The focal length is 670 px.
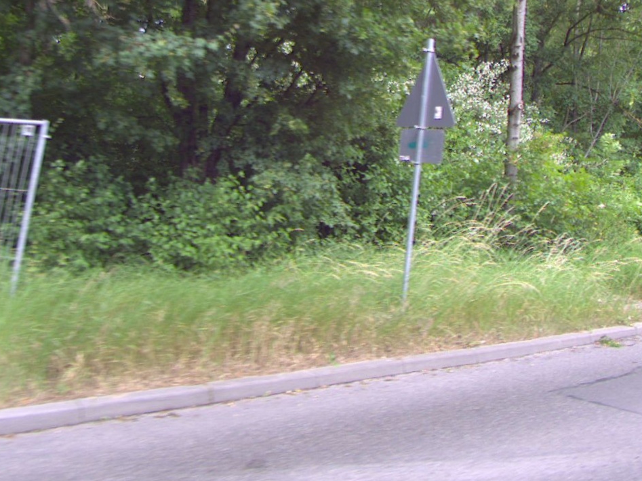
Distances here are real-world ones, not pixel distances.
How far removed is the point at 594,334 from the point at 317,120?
13.5ft

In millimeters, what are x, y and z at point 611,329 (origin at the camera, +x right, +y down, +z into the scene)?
(3353, 991, 8492)

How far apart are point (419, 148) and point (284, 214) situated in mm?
3057

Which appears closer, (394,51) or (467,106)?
(394,51)

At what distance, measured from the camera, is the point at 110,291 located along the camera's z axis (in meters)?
5.27

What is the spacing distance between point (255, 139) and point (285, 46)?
1.21m

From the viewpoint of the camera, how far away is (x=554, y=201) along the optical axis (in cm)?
1165

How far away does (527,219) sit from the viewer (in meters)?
11.5

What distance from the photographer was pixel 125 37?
5.88m

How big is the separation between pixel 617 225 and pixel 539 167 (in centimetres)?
167

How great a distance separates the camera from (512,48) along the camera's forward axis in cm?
1181

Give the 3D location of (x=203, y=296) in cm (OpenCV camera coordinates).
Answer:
(-97, 44, 545)

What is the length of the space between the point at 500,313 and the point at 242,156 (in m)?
3.58

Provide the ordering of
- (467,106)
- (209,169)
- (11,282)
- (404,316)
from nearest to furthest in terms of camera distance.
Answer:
(11,282)
(404,316)
(209,169)
(467,106)

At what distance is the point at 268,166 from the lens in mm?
8207

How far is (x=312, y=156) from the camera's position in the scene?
972cm

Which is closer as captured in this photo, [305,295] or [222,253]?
[305,295]

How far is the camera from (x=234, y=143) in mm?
8580

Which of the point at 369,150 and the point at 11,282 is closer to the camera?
the point at 11,282

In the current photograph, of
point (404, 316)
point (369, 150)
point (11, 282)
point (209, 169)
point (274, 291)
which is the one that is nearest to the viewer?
point (11, 282)

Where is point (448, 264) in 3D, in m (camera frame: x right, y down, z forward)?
(1.53, 0.28, 8.57)

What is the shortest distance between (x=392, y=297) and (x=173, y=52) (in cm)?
327

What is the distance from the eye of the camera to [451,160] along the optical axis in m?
12.5
